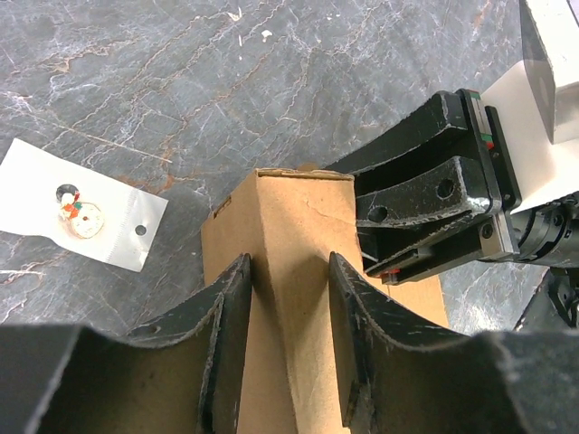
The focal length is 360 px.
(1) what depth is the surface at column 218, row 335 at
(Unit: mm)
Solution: 80 mm
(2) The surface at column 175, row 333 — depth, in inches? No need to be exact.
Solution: 3 in
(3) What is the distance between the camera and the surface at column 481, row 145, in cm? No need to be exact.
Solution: 14 cm
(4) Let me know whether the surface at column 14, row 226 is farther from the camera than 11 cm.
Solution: yes
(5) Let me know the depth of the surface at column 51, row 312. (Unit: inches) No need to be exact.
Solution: 7 in
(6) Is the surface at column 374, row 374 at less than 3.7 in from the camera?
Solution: yes
